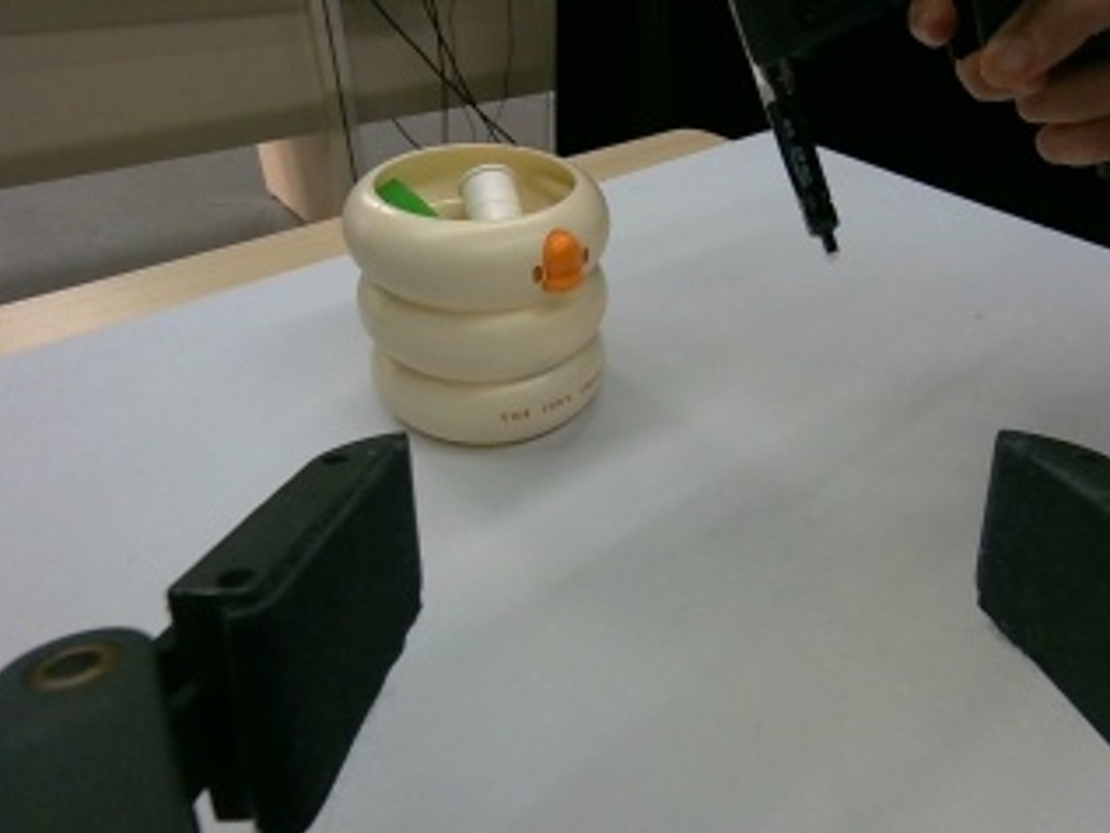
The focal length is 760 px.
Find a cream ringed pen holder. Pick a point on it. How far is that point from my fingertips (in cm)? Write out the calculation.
Where the fingertips would meet: pixel (705, 470), depth ≈ 11.4 cm
Cream ringed pen holder: pixel (484, 295), depth ≈ 27.1 cm
Forward = object depth - fingertip depth = 27.1 - 11.4 = 15.7 cm
Right of the fingertips ≈ -6.5 cm
Down from the fingertips ≈ -5.2 cm
Straight-line distance = sqrt(forward^2 + right^2 + down^2) = sqrt(15.7^2 + (-6.5)^2 + (-5.2)^2) = 17.8 cm
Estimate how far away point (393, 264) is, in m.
0.270
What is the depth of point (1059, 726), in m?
0.235
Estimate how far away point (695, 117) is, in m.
1.382
